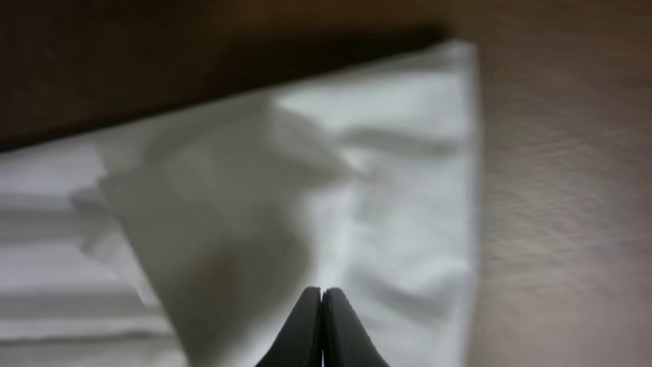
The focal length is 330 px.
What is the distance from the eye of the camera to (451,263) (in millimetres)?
151

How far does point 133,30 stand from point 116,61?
0.01 m

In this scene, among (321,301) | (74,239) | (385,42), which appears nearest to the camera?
(321,301)

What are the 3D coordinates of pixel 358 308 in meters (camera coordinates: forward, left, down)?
(0.164, -0.017, 0.063)

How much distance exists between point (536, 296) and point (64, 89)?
227 mm

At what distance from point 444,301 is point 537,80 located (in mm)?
105

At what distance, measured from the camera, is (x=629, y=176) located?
5.07 inches

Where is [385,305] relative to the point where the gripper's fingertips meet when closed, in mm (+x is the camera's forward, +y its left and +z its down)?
(68, -31, 26)

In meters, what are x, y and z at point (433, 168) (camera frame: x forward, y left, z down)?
(0.132, -0.044, -0.005)

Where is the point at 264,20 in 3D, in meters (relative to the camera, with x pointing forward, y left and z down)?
(0.116, 0.021, -0.057)

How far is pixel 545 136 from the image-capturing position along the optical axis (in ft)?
0.41

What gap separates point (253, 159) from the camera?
0.13 m

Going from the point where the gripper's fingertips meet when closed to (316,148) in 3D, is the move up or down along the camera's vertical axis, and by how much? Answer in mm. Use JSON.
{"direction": "up", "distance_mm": 48}

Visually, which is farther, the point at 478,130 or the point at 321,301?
the point at 478,130

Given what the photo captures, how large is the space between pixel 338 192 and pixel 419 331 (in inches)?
3.58

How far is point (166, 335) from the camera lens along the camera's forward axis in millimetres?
185

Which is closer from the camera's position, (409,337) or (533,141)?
(533,141)

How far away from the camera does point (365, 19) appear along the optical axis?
11.3 centimetres

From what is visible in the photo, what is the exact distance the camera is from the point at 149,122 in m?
0.13

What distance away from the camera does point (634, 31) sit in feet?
0.35

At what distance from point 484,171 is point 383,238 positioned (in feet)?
0.16

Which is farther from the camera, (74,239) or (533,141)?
(74,239)

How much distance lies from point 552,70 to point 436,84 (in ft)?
0.13

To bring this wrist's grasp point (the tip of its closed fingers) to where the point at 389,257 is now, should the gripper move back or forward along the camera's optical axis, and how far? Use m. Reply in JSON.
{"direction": "forward", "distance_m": 0.056}

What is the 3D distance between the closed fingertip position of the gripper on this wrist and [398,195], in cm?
6.1

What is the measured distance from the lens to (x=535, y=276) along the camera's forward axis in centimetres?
15.2

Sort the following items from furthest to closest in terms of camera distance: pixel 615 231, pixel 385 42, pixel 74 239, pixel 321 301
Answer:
pixel 74 239
pixel 615 231
pixel 385 42
pixel 321 301
